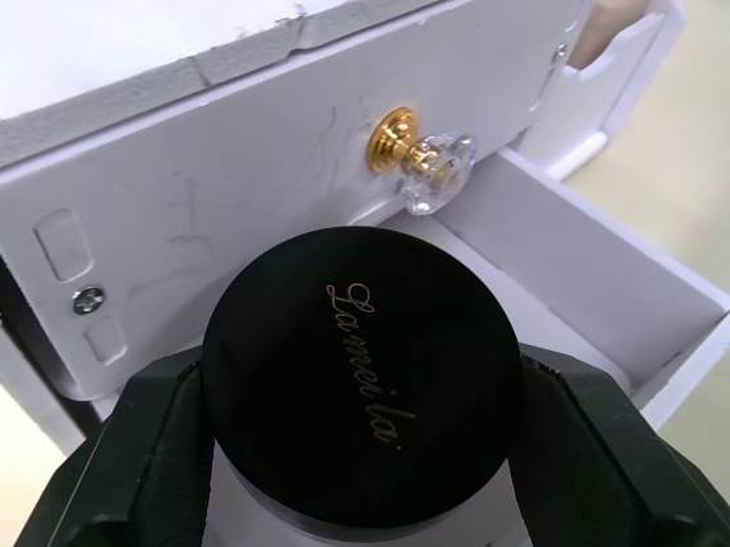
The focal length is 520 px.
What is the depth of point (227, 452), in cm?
7.6
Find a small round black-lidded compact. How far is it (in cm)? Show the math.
Location: (363, 357)
Opposite edges: (290, 240), (434, 517)
Apparent span = sqrt((434 - 290)^2 + (517 - 240)^2) = 312 px
True span: about 5.0 cm
Distance from the camera = focal length * true span / apparent span = 520 * 5.0 / 312 = 8.3 cm
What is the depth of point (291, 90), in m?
0.08
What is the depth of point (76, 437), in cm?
10.7
